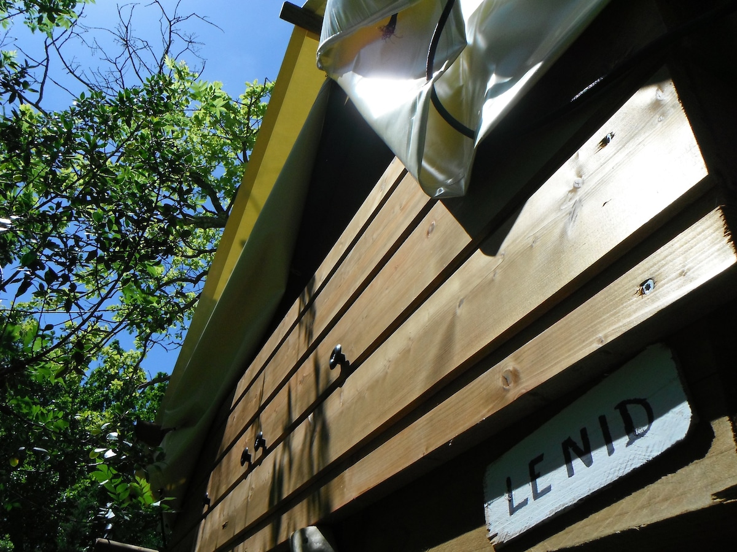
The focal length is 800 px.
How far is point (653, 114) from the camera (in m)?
0.970
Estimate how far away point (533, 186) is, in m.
1.129
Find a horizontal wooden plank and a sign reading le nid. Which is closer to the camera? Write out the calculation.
Horizontal wooden plank: at (441, 254), depth ≈ 129.9 cm
Sign reading le nid: at (589, 445), depth ≈ 96.3 cm
Compare the depths: 96.3 < 129.9
Answer: sign reading le nid
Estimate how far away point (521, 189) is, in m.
1.140
